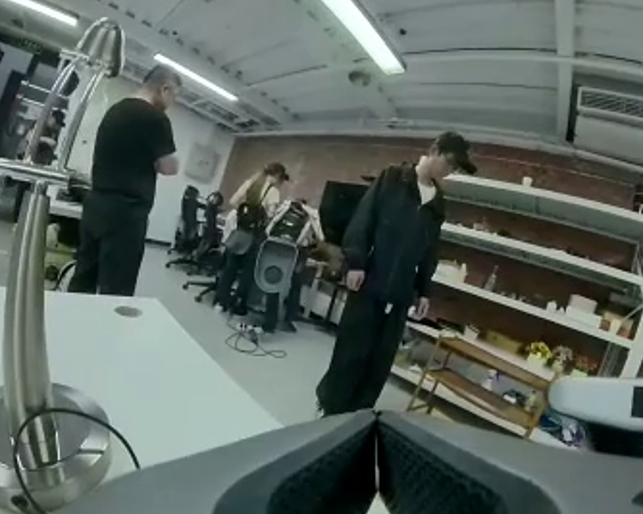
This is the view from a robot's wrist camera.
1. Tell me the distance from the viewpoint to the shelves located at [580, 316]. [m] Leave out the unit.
1.55
